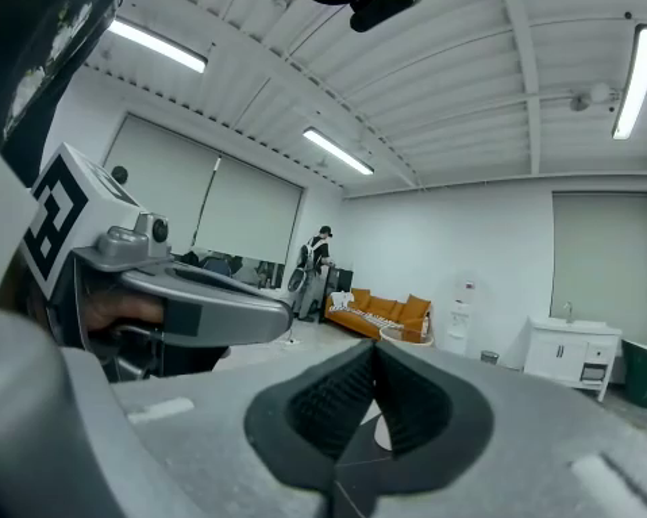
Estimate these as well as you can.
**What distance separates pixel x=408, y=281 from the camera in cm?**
~357 cm

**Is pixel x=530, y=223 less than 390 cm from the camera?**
Yep

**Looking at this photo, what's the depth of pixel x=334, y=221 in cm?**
~515 cm

